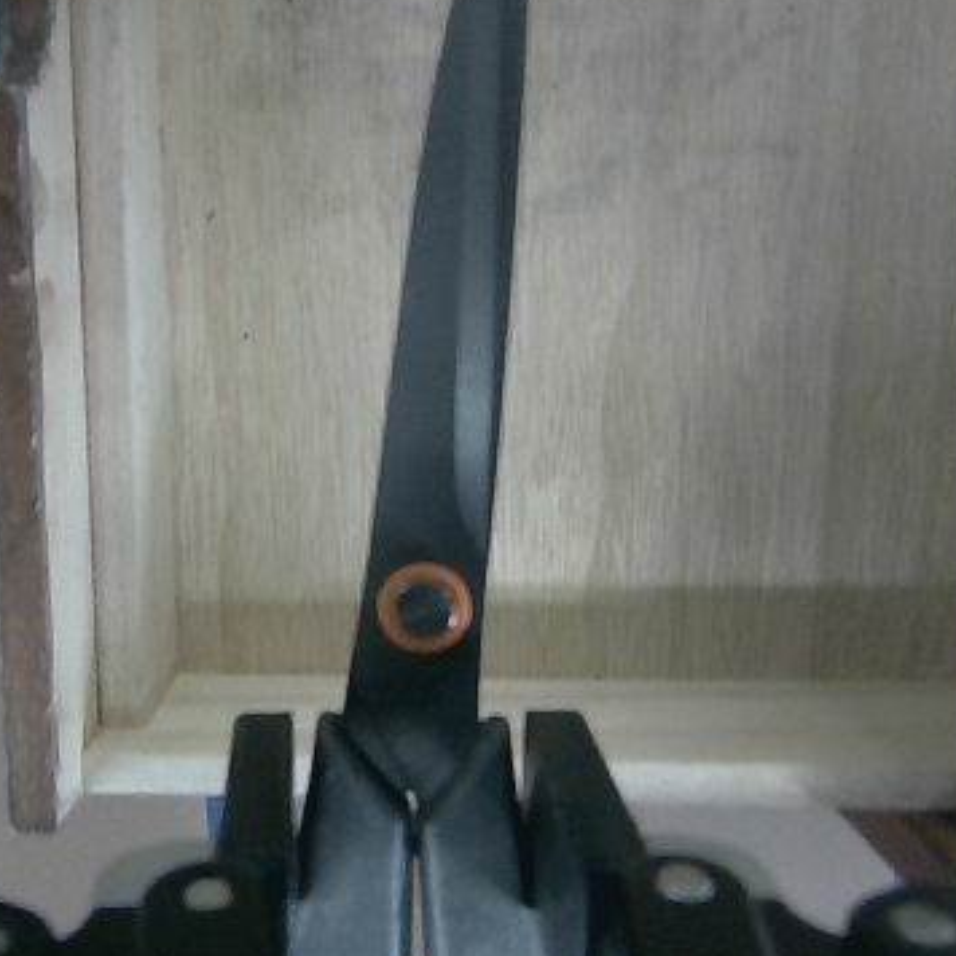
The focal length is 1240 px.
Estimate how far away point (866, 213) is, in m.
0.27
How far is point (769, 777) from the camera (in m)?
0.26
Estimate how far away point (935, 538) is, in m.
0.28
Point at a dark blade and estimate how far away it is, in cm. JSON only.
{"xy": [414, 699], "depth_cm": 13.6}
